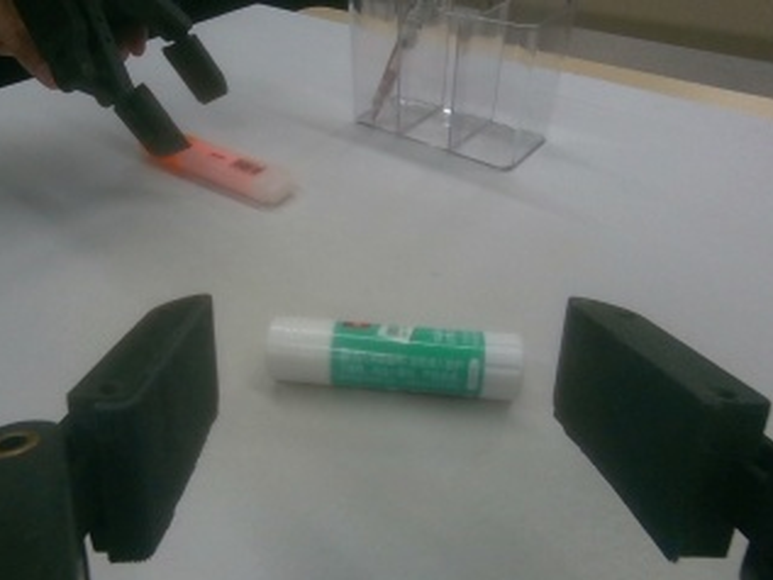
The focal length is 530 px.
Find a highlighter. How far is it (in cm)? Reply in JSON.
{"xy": [240, 176], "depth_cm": 31.7}
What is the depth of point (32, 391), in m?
0.220
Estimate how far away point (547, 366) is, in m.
0.218
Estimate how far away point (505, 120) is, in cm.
31.2
